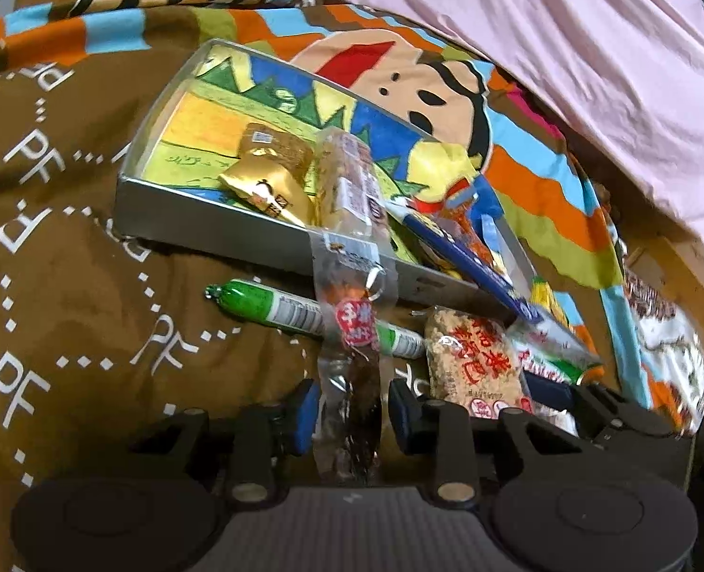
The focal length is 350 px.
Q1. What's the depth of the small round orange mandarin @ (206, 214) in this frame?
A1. I can't tell, because I don't see any small round orange mandarin.

Q2. ok so the red label @ (355, 322) and point (256, 269), which one is further away from the camera in this shot
A2. Point (256, 269).

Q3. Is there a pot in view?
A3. No.

